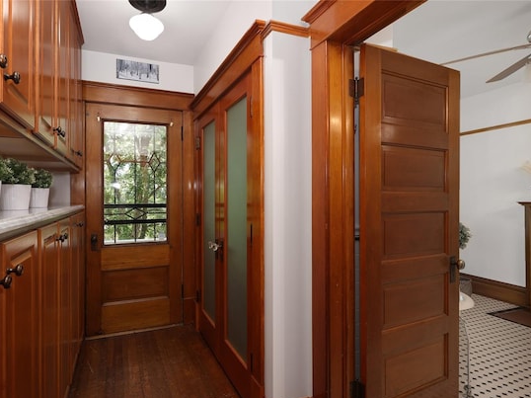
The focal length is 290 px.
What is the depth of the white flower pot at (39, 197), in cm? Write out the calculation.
Opposite edges: (39, 187), (39, 209)
Real span ≈ 11.5 cm
Span in pixels = 209 - 187 = 22 px
Depth = focal length × real span / span in pixels = 290 × 11.5 / 22 = 151.6 cm
